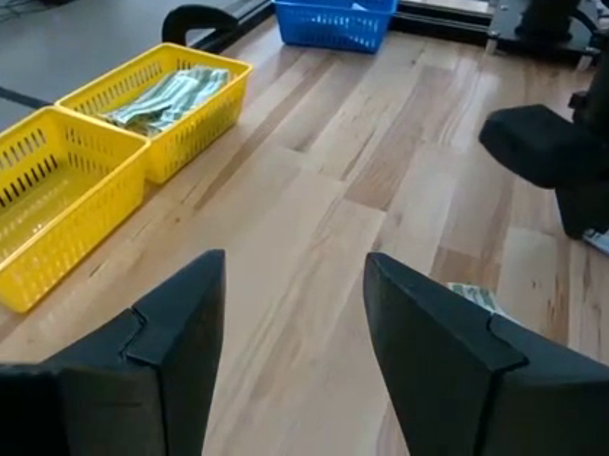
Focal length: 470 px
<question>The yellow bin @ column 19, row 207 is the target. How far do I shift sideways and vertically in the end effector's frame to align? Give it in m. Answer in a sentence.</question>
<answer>The alignment correction needed for the yellow bin @ column 19, row 207 in the gripper's frame is 0.203 meters to the left and 0.080 meters down.</answer>
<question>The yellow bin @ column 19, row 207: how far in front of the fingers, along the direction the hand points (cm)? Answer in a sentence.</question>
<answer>The axial distance from the jaws to the yellow bin @ column 19, row 207 is 25.8 centimeters.</answer>
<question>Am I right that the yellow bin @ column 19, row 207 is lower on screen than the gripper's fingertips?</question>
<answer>No.</answer>
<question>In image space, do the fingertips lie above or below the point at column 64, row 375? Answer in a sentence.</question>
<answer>In the image, the fingertips are above the point at column 64, row 375.</answer>
